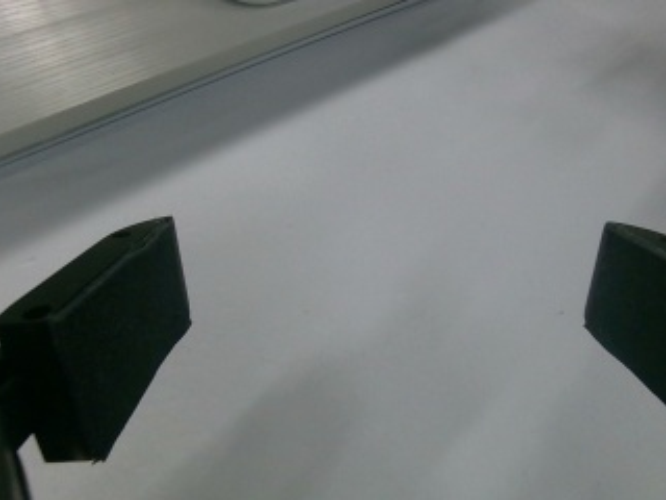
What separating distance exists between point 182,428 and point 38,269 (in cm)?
8.0

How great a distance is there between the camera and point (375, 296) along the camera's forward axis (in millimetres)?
165

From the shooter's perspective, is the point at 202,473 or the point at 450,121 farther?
the point at 450,121

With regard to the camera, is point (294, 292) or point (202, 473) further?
point (294, 292)

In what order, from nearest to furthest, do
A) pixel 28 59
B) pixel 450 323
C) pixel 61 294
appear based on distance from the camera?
pixel 61 294, pixel 450 323, pixel 28 59

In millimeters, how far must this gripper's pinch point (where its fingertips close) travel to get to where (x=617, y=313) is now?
49

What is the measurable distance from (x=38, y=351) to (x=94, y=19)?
0.23 m

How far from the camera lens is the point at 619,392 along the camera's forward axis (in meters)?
0.15

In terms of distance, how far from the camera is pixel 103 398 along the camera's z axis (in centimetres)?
7.2

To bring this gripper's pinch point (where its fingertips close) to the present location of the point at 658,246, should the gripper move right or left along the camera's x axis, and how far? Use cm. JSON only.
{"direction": "right", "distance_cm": 4.3}

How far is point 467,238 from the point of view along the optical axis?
0.18 m

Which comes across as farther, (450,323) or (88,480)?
(450,323)

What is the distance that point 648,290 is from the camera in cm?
7.9

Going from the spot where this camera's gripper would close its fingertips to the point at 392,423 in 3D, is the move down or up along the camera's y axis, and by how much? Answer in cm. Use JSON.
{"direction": "down", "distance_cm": 5.2}

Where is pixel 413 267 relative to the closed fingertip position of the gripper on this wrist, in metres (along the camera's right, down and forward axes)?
(0.015, 0.005, 0.063)

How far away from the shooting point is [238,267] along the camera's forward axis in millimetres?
169

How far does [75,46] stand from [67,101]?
0.04 metres

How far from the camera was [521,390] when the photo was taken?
14.7 cm

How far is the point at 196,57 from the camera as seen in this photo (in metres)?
0.22

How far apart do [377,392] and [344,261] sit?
52mm

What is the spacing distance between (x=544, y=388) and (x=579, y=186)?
4.23 inches

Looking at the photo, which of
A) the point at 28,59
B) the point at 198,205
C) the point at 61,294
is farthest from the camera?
the point at 28,59

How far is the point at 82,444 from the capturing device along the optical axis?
0.07m

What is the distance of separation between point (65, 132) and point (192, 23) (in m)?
0.09

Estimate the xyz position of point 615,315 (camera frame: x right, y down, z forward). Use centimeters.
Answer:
(5.6, 1.3, 8.6)

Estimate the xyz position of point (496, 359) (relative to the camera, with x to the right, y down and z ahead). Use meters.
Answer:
(0.056, 0.038, 0.153)

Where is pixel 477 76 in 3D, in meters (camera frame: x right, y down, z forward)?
(0.084, -0.100, 0.256)
